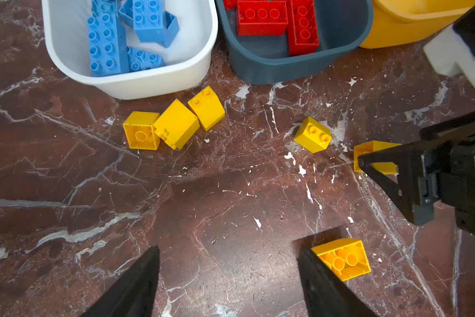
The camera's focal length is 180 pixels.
(1) Would taping a card over the right half of the image leave the yellow tub located at (410,16) mostly uncovered?
Solution: no
(2) In an unaltered print of this photo, which half, left or right, should you tell a friend to check for the part of the white tub located at (66,8)?
Solution: left
